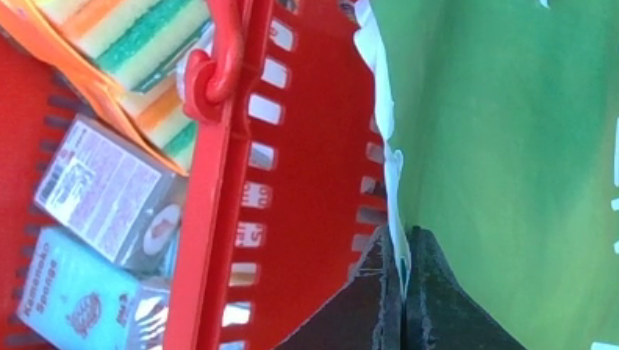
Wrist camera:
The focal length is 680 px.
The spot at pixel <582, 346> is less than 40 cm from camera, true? Yes.
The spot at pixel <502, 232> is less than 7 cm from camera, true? No.
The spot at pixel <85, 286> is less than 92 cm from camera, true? Yes.
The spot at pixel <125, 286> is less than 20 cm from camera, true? No.
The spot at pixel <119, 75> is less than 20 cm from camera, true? No.
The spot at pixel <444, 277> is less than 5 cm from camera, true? No.
